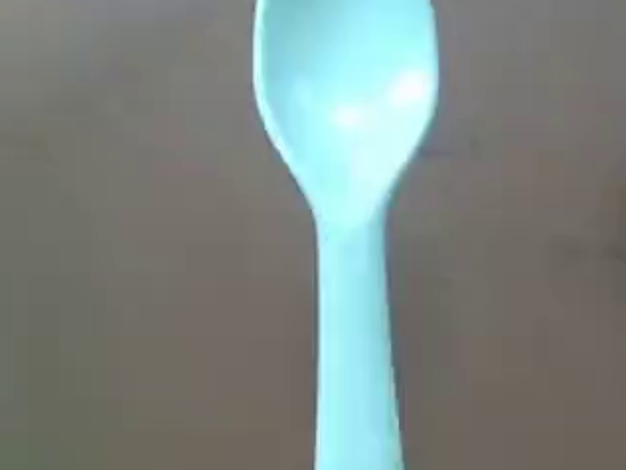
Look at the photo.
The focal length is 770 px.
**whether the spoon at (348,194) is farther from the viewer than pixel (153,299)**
No.

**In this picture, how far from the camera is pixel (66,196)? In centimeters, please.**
31.0 cm.

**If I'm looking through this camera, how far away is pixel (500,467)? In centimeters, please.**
24.7 cm.

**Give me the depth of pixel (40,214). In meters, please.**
0.319 m.

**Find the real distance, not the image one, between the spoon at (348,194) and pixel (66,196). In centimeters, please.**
20.3 cm.

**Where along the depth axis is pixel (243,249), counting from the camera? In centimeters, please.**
27.5 cm.

